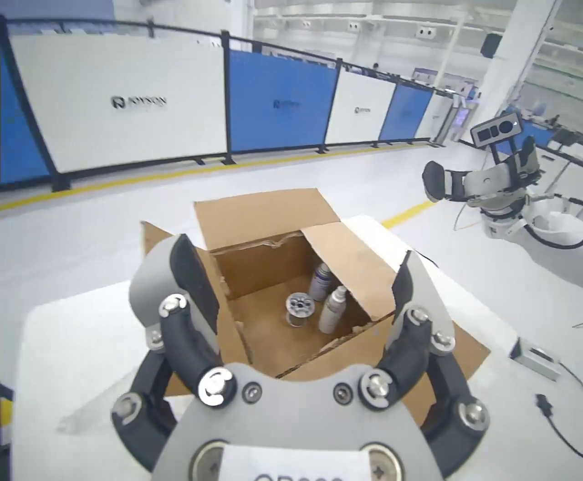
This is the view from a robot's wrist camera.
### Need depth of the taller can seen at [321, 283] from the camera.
47.5 cm.

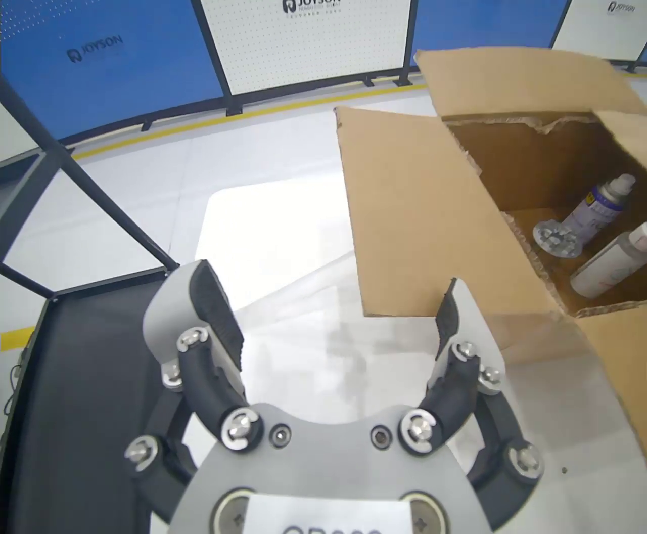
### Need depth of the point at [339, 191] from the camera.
44.4 cm.

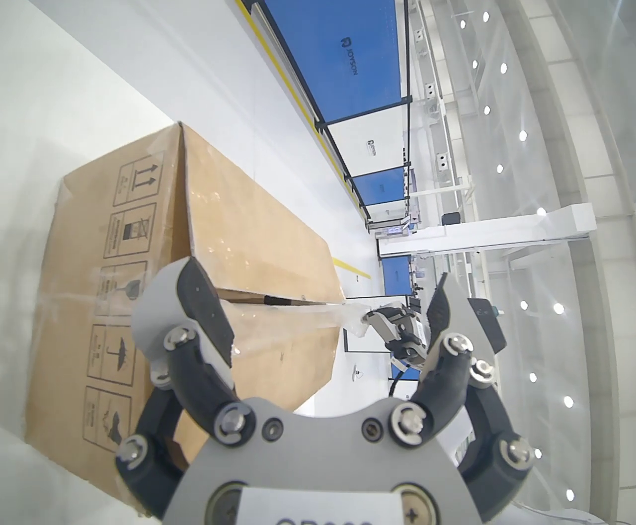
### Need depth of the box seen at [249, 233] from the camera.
20.6 cm.

